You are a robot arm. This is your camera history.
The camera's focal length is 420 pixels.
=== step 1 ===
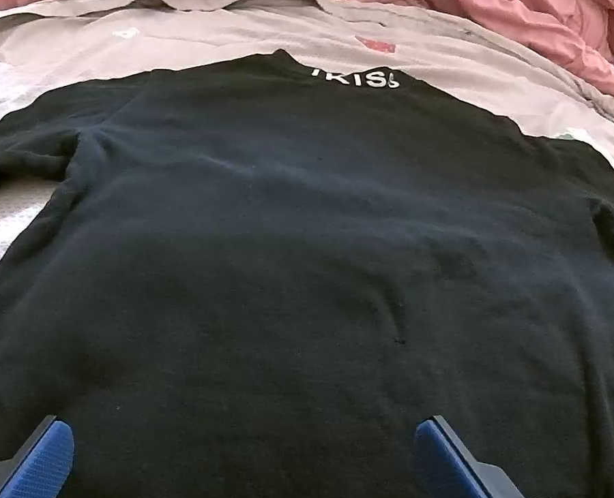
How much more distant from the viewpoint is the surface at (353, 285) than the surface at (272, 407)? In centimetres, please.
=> With the surface at (272, 407) set to zero depth, the surface at (353, 285) sits at 4.7 centimeters.
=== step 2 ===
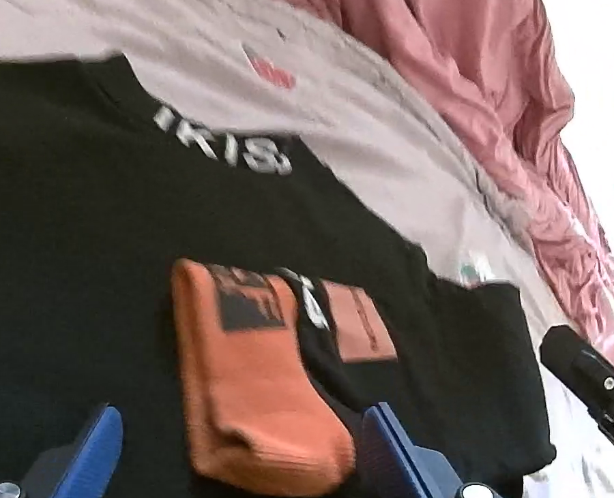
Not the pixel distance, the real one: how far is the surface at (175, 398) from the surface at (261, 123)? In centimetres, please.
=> The distance of the surface at (175, 398) from the surface at (261, 123) is about 20.5 centimeters.
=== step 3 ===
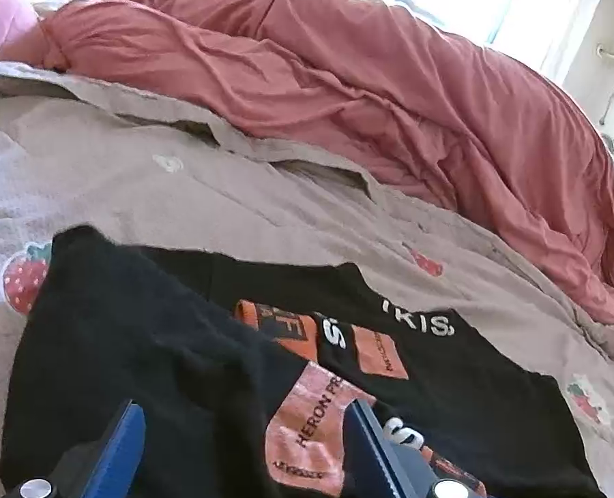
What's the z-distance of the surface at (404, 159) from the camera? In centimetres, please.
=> The surface at (404, 159) lies at roughly 68.9 centimeters from the camera.
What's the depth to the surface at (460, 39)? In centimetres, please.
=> From the lens, the surface at (460, 39) is about 65.2 centimeters away.
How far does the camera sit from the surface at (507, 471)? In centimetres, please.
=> The surface at (507, 471) lies at roughly 24.0 centimeters from the camera.
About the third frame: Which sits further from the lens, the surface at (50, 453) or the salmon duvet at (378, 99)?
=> Between the salmon duvet at (378, 99) and the surface at (50, 453), the object deeper in the scene is the salmon duvet at (378, 99).
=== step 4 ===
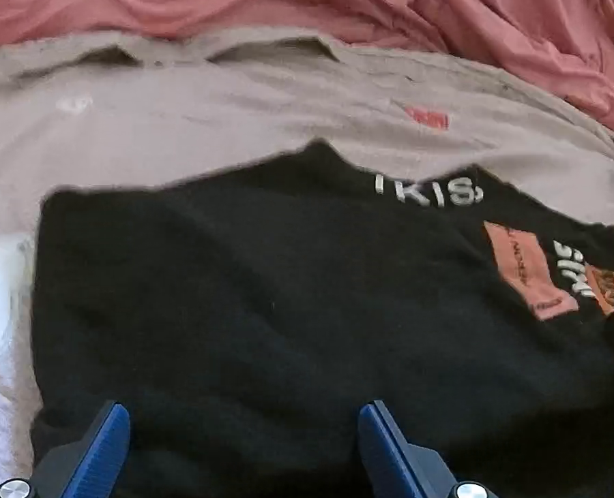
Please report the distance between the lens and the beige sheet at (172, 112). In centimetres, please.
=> From the lens, the beige sheet at (172, 112) is about 30.9 centimeters away.
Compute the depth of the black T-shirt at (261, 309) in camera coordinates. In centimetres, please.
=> The black T-shirt at (261, 309) lies at roughly 13.7 centimeters from the camera.
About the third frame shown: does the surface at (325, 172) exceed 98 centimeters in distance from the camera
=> No.
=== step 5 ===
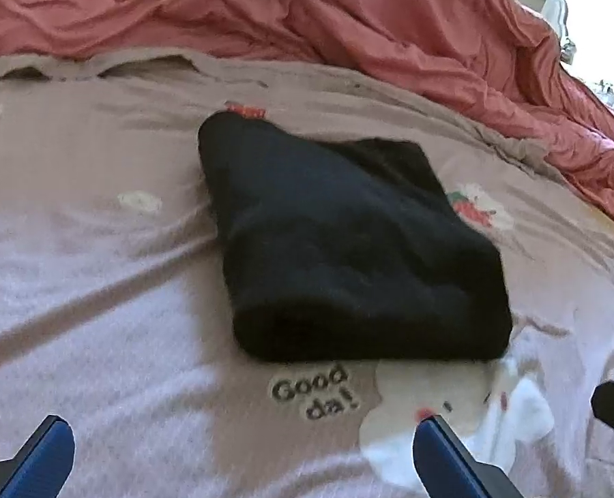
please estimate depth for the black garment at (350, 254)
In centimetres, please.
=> The black garment at (350, 254) has a depth from the camera of 23.9 centimeters.
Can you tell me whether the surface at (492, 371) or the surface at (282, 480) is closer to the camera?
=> Between the surface at (492, 371) and the surface at (282, 480), the one closer to the camera is the surface at (282, 480).
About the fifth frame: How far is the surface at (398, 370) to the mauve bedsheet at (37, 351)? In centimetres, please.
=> The surface at (398, 370) and the mauve bedsheet at (37, 351) are 20.2 centimeters apart.
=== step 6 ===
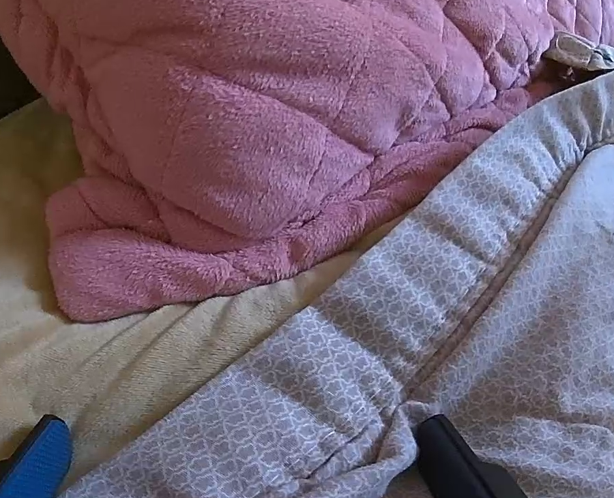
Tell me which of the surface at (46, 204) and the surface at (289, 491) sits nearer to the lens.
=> Of the surface at (46, 204) and the surface at (289, 491), the shallower in depth is the surface at (289, 491).
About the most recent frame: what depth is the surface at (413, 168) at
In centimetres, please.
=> From the look of it, the surface at (413, 168) is 16.6 centimeters from the camera.
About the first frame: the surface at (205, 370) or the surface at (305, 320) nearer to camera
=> Weighing the surface at (205, 370) against the surface at (305, 320) for camera distance, the nearer is the surface at (205, 370).
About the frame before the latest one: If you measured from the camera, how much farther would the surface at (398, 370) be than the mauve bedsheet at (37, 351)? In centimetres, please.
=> Behind the mauve bedsheet at (37, 351), at a greater camera distance, sits the surface at (398, 370), by 6.3 centimeters.
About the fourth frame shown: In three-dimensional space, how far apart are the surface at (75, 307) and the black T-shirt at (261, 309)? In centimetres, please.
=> The Euclidean distance from the surface at (75, 307) to the black T-shirt at (261, 309) measures 6.9 centimeters.
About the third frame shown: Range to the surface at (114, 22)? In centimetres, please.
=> Along the camera's viewing axis, the surface at (114, 22) is 54.4 centimeters out.
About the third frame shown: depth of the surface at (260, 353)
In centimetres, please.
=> The surface at (260, 353) has a depth from the camera of 20.1 centimeters.
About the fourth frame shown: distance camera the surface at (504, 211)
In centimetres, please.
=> Along the camera's viewing axis, the surface at (504, 211) is 27.1 centimeters out.
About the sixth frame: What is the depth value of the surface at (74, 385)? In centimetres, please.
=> The camera's distance to the surface at (74, 385) comes out to 10.5 centimeters.
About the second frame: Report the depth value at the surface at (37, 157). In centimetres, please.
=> Relative to the camera, the surface at (37, 157) sits at a depth of 13.5 centimeters.
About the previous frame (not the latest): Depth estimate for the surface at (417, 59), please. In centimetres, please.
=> Relative to the camera, the surface at (417, 59) sits at a depth of 66.4 centimeters.
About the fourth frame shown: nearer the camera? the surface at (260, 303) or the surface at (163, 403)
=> When the surface at (260, 303) and the surface at (163, 403) are compared by distance to the camera, the closer is the surface at (163, 403).
